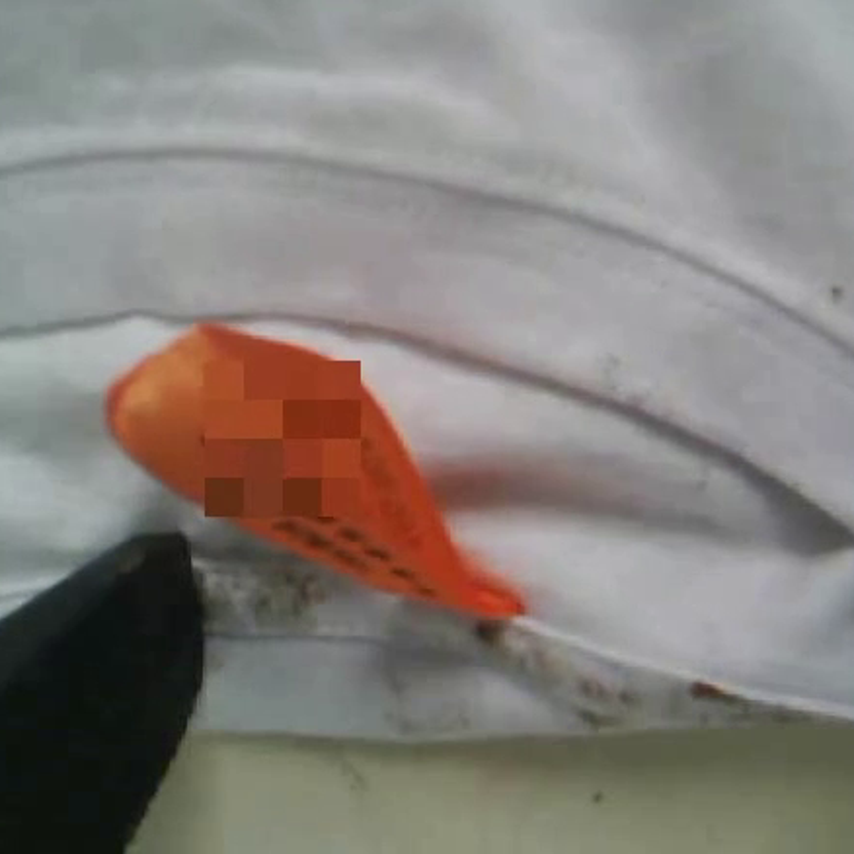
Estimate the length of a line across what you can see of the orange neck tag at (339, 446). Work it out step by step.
True span: about 2.0 cm
Opposite edges: (295, 551), (365, 384)
Span in pixels = sqrt((365 - 295)^2 + (551 - 384)^2) = 181 px
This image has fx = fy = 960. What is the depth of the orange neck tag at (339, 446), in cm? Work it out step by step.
Depth = focal length * true span / span in pixels = 960 * 2.0 / 181 = 10.6 cm
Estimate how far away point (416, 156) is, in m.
0.104
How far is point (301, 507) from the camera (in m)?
0.103
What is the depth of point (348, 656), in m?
0.125
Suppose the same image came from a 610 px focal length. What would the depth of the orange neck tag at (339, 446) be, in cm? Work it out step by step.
Depth = focal length * true span / span in pixels = 610 * 2.0 / 181 = 6.7 cm
